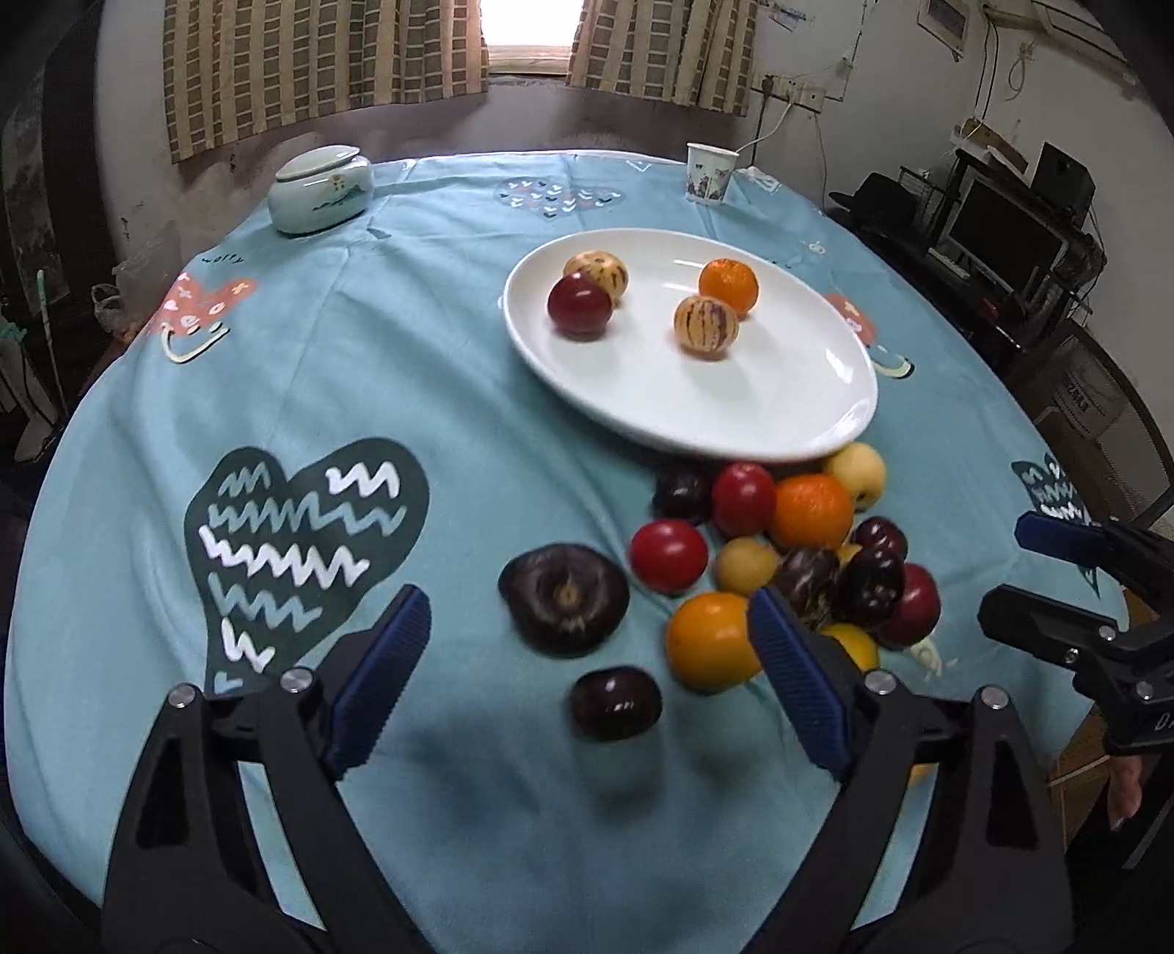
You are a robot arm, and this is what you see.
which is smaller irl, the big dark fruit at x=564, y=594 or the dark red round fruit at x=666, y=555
The dark red round fruit
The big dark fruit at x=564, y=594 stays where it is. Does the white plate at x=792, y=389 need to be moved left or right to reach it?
Left
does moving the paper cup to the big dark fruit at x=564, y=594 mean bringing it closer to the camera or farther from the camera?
Closer
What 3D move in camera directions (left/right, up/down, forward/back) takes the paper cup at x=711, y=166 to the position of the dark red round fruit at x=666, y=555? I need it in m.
0.134 m to the left, 0.432 m down, 0.313 m back
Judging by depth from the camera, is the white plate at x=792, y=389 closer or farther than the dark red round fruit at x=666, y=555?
Farther
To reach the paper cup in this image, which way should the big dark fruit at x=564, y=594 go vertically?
Up
